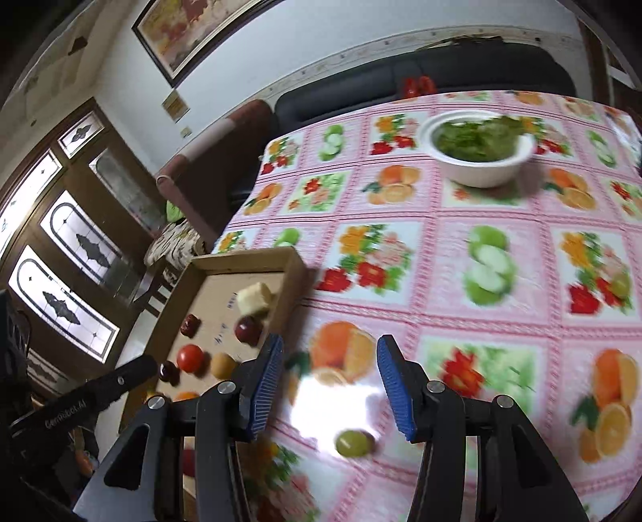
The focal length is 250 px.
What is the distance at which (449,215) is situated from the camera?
23.2 cm

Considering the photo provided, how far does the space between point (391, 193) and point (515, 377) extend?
0.248 m

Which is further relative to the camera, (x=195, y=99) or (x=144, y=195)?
(x=144, y=195)

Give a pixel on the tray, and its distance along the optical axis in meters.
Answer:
[249, 257], 0.286 meters

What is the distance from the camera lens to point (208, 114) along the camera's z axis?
1.664 m

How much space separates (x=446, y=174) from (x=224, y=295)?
0.321 metres

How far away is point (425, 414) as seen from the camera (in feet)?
0.213

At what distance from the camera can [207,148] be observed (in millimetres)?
1128

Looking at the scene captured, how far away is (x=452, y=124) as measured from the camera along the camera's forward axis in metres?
0.238

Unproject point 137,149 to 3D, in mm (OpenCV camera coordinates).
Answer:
(-2426, -1620, 2133)

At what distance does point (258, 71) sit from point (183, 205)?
113.0cm

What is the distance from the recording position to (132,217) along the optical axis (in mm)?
2246

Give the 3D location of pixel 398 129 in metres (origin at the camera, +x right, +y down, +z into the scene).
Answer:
(0.115, -0.239, 0.338)

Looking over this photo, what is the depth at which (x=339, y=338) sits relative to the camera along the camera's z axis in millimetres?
210

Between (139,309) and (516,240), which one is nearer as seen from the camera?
(516,240)

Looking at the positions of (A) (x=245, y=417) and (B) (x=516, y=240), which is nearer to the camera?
(A) (x=245, y=417)

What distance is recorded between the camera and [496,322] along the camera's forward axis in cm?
15.4

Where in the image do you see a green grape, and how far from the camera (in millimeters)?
(353, 442), 136 millimeters

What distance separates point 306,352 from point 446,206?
210 millimetres
